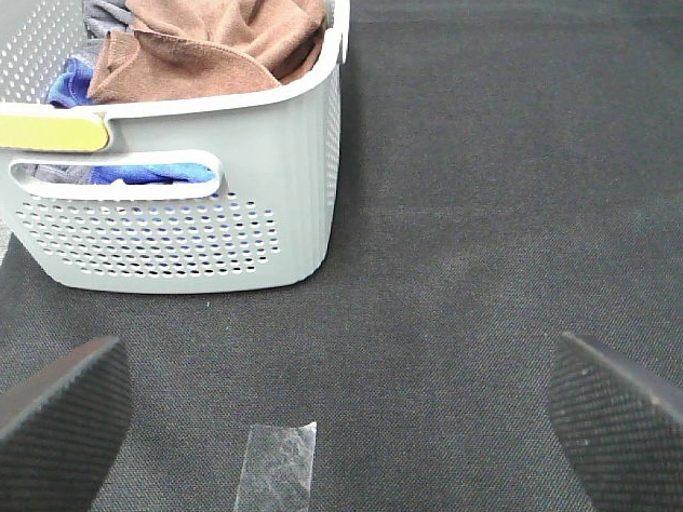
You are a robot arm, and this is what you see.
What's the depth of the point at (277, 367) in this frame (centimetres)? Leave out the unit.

38.3

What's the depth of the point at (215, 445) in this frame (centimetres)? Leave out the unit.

35.1

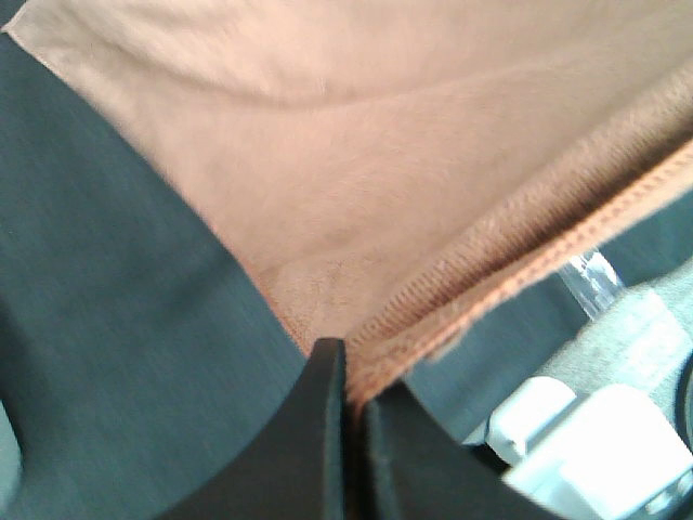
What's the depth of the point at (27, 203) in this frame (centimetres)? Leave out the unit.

40.9

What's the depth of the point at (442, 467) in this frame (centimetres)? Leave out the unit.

7.0

